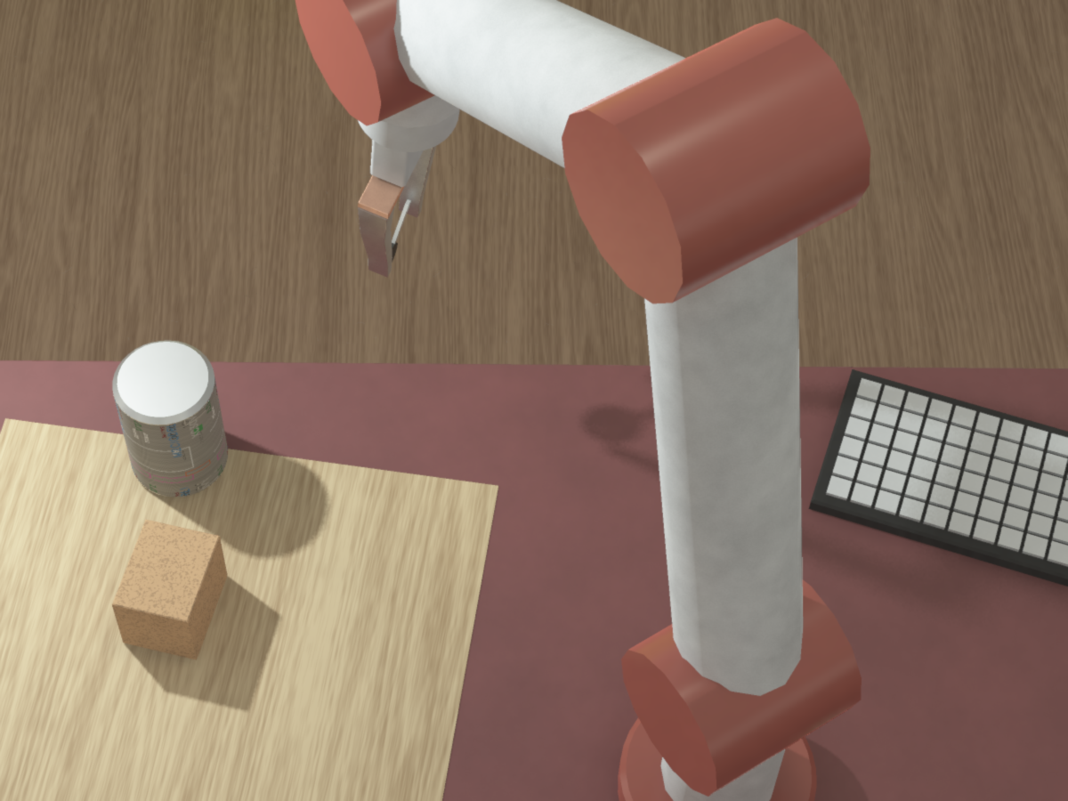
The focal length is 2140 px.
10 centimetres of clearance, enough for the can?
Answer:
yep
how wide would u say the box is
Roughly is fine. Spell it out.
Answer:
seven centimetres
Depth estimate for the can, please. Roughly is fine. Spell it out.
Answer:
one hundred fifty-four centimetres
